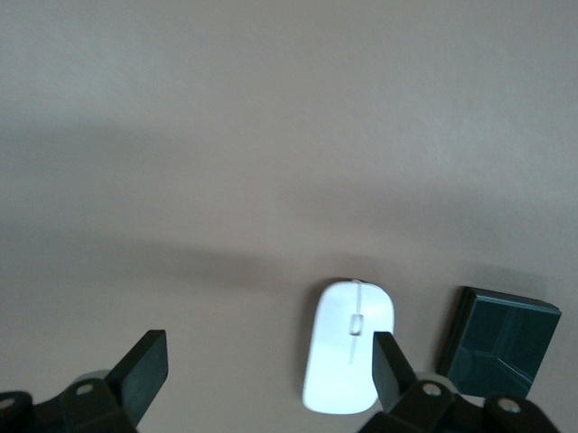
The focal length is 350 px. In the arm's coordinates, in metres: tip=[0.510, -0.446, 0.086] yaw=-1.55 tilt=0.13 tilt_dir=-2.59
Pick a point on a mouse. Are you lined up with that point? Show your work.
Mouse: at (354, 307)
Going straight down, the gripper lands at: (269, 281)
Error right in the picture ≈ 0.059 m
Error up in the picture ≈ -0.015 m
Picture right, in the arm's axes = (cos(yaw), sin(yaw)) = (cos(-1.55), sin(-1.55)) = (0.021, -1.000)
Picture up, in the arm's axes = (-sin(yaw), cos(yaw)) = (1.000, 0.021)
Move = error right × picture right + error up × picture up = 0.059 × (0.021, -1.000) + (-0.015) × (1.000, 0.021) = (-0.014, -0.059) m
Goal = tip + move = (0.510, -0.446) + (-0.014, -0.059) = (0.496, -0.505) m
Distance to move = √((-0.014)² + (-0.059)²) = 0.061 m
Lined up (within 0.02 m)? 0.061 ≥ 0.02, so no
